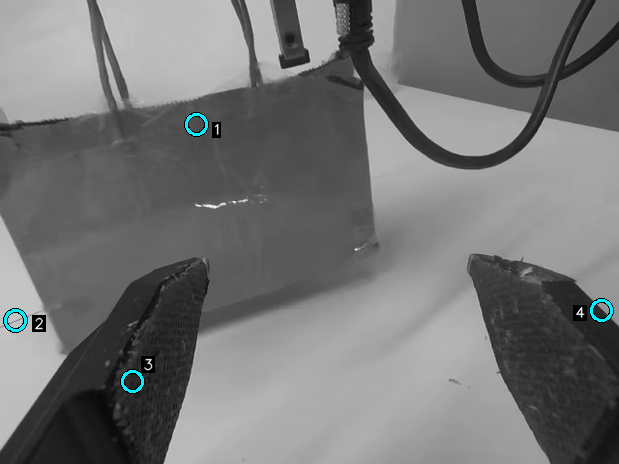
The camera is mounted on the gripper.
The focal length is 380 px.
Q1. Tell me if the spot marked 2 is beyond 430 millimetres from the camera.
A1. No.

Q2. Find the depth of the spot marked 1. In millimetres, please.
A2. 218

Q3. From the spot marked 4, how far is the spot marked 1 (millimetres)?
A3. 204

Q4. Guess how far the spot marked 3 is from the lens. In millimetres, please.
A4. 61

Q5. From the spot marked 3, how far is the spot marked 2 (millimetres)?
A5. 320

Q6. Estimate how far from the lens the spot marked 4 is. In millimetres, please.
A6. 67

